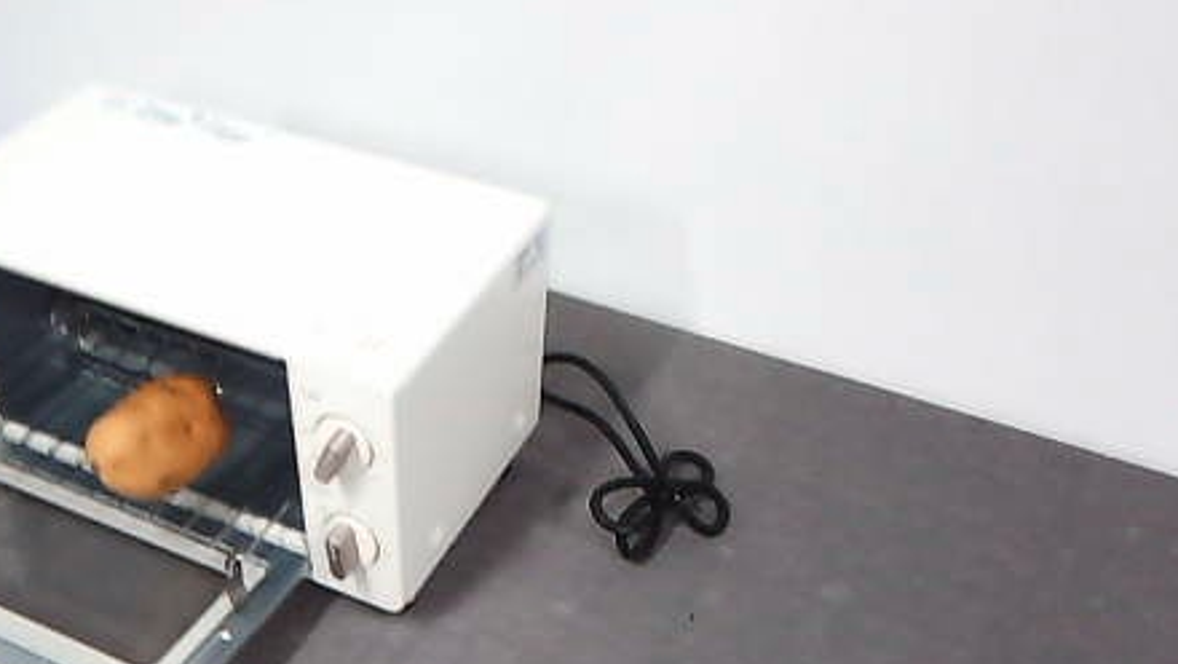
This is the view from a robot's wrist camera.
Query: Estimate the tan-brown potato at column 156, row 432's real width, not how big it looks in the image.
Result: About 3.3 inches, judging by the image.
Query: Looking at this photo, what's the depth of the cream-white oven at column 338, row 274?
Result: Close to 26.6 inches.
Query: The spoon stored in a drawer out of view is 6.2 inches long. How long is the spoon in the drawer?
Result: 6.2 inches
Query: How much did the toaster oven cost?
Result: Can't tell from the photo
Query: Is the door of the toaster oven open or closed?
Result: The toaster oven's door is open.
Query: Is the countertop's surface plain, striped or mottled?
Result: Faintly mottled
